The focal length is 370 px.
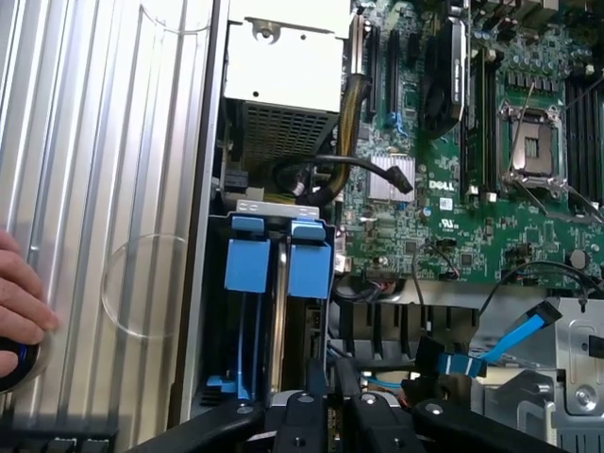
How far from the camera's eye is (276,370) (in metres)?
0.187

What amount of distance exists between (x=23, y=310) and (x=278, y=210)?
23.2 centimetres

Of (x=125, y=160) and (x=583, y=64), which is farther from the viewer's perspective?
(x=583, y=64)

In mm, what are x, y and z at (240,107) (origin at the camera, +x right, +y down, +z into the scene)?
(-33, -67, 200)

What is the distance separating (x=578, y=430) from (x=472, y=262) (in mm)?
151

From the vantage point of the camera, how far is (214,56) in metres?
0.187

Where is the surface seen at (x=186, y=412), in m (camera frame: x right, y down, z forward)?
(-0.052, 0.082, 0.166)

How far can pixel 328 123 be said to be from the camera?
0.692 ft

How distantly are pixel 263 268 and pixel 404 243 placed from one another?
0.196m

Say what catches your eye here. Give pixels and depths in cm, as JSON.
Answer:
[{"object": "motherboard", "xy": [472, 221], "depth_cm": 36.4}, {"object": "disk", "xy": [310, 271], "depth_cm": 18.7}]

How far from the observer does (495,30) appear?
393 millimetres

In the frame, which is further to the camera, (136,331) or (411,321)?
(136,331)

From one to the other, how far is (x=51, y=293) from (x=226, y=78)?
0.845ft

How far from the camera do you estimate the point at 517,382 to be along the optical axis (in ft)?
0.751

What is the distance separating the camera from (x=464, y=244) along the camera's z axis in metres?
0.360

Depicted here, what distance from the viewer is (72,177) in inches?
13.16

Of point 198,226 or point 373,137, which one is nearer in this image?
point 198,226

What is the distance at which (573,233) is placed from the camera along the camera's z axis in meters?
0.382
